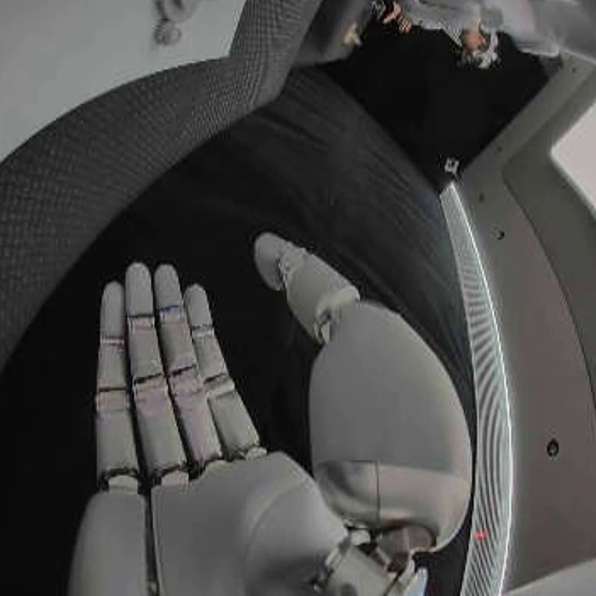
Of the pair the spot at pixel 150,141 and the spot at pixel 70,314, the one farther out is the spot at pixel 150,141.
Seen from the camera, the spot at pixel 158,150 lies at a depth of 26.7 cm.
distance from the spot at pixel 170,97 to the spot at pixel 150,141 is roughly 5.4 cm
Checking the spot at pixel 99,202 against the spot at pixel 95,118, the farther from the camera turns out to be the spot at pixel 99,202.
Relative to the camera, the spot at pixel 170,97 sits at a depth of 22.5 cm.
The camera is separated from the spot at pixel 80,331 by 18.3 cm.
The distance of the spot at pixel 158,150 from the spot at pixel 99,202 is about 11.2 cm.
